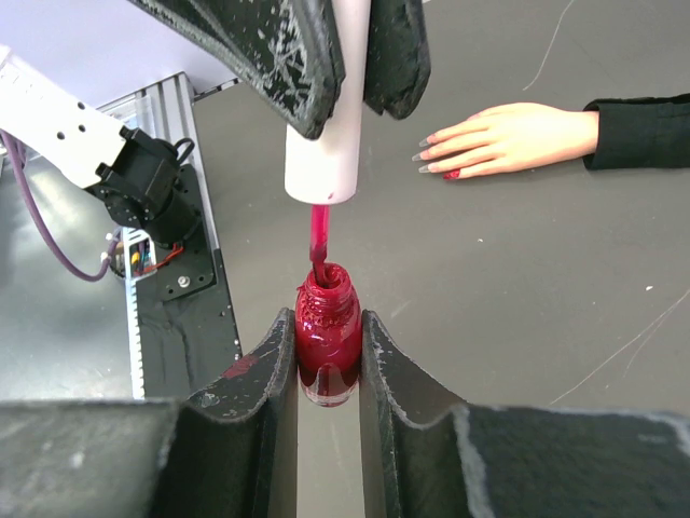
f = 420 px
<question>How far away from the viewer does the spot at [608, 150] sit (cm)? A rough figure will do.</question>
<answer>43</answer>
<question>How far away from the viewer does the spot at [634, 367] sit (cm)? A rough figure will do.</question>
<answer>37</answer>
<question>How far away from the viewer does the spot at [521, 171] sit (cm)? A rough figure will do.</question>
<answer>48</answer>
